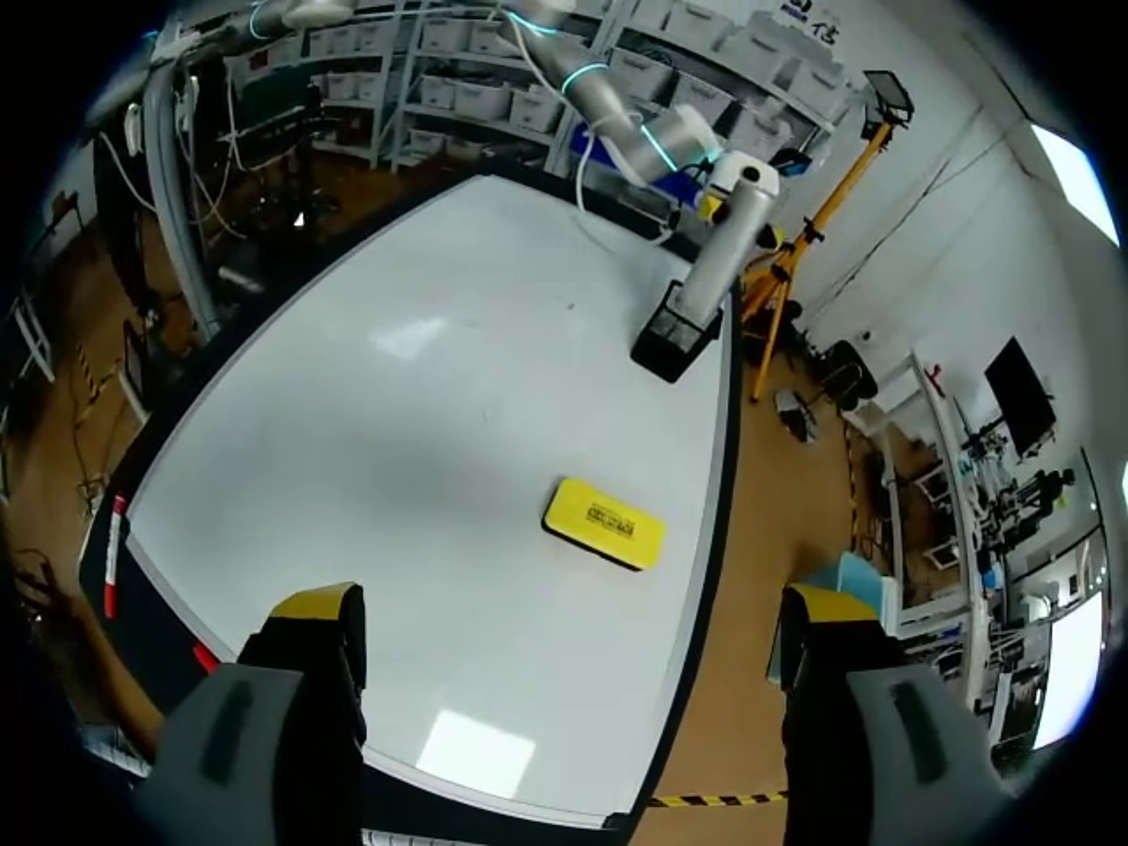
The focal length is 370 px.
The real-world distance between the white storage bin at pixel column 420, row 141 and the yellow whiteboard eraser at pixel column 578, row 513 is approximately 263.6 cm.
